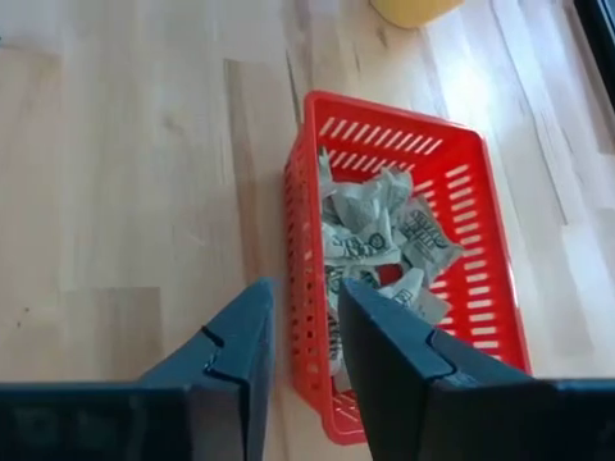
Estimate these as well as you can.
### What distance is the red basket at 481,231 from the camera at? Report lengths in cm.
23.4 cm

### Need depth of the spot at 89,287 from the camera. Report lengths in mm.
180 mm

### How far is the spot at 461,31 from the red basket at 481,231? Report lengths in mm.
217 mm

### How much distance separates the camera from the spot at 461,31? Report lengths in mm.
364 mm

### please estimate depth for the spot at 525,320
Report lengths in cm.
29.7 cm

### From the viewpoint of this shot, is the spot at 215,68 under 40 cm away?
yes

